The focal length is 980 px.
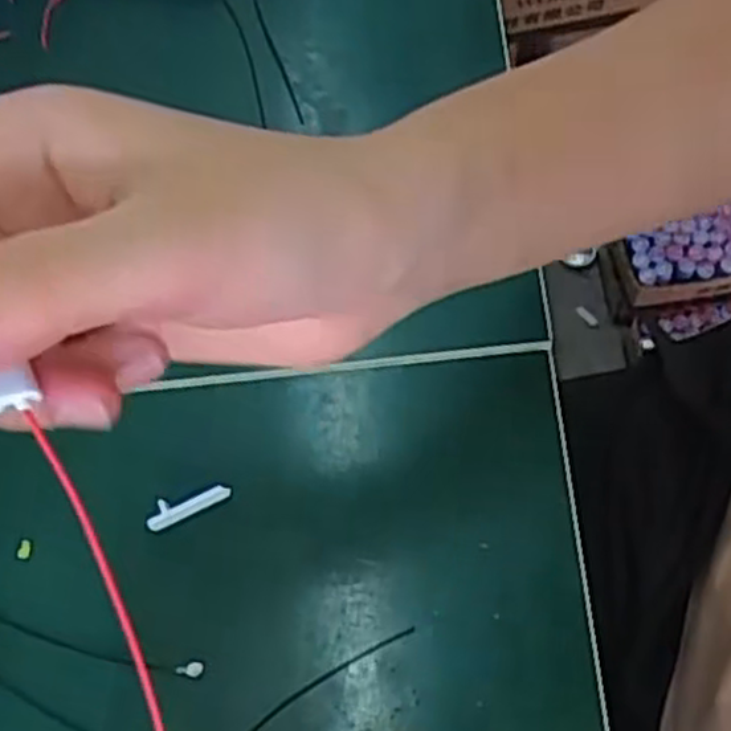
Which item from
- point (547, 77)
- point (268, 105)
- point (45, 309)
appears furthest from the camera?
point (268, 105)

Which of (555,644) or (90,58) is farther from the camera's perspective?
(90,58)

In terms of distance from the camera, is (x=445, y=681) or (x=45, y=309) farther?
(x=445, y=681)

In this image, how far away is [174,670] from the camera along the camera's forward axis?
1.109 feet

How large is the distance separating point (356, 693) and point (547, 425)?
4.72 inches

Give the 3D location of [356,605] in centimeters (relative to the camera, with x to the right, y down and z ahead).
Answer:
(-0.3, 8.6, 34.5)

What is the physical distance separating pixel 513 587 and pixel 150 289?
0.206 metres

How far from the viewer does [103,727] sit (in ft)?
1.108

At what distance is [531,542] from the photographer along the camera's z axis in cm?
34.8

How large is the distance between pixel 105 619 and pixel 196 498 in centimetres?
5.3

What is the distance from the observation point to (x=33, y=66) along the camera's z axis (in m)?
0.428

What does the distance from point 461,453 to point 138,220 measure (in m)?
0.206

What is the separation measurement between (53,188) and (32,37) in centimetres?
26.8

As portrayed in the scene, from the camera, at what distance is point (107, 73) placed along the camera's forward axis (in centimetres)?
42.9

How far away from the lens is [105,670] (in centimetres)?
34.3

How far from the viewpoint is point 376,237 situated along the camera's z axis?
0.211 metres

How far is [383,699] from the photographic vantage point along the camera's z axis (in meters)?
0.337

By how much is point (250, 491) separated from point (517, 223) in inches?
6.17

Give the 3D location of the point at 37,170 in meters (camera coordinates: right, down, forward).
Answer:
(-0.064, -0.038, 0.195)

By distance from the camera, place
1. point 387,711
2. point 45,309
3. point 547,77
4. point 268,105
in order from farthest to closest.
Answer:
1. point 268,105
2. point 387,711
3. point 547,77
4. point 45,309

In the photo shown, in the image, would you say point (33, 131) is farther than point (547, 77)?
No

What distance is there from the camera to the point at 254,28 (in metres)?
0.429

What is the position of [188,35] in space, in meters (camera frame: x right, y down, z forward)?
(-0.076, -0.142, 0.432)
